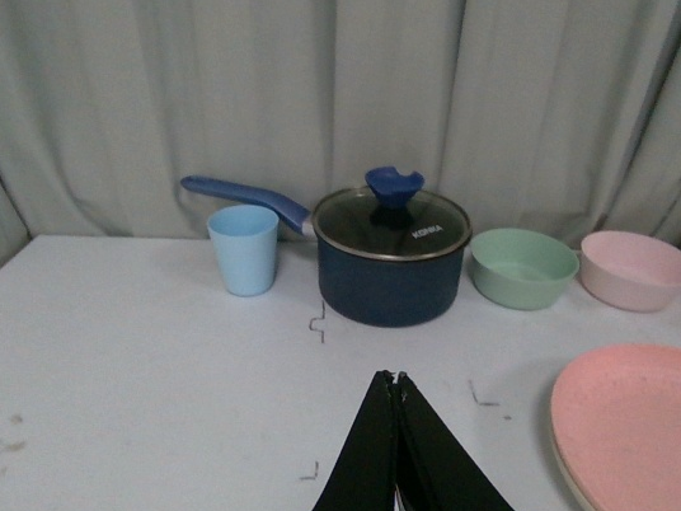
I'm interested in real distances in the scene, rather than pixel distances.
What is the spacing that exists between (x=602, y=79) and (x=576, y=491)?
0.42 meters

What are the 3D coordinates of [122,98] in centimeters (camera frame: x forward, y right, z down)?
(54.8, -23.6, -17.0)

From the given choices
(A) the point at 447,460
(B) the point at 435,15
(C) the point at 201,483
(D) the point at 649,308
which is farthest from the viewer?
(D) the point at 649,308

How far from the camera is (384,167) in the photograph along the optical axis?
0.59m

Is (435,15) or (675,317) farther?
(675,317)

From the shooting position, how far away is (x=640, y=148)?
1.912 feet

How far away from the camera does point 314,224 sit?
536 millimetres

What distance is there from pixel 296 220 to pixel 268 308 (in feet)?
0.34

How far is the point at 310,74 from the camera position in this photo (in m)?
0.54

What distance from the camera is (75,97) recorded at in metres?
0.56

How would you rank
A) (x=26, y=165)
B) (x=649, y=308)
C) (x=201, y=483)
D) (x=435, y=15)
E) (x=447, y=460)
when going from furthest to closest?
1. (x=26, y=165)
2. (x=649, y=308)
3. (x=435, y=15)
4. (x=201, y=483)
5. (x=447, y=460)

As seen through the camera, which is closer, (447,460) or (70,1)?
(447,460)

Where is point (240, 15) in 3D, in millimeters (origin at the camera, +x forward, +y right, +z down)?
(503, -98, -236)

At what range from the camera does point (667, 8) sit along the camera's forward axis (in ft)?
1.61

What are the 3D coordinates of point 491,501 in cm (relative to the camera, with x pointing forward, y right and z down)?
(6.6, 2.0, 3.3)

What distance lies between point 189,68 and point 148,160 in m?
0.12

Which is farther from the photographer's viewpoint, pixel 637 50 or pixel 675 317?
pixel 675 317

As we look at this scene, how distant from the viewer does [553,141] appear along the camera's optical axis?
577mm

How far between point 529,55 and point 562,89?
2.41 inches

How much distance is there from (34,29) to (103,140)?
0.409ft

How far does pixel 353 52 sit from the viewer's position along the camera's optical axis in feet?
1.70

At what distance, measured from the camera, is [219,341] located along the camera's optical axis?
0.51m

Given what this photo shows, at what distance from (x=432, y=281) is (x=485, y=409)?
0.13 meters
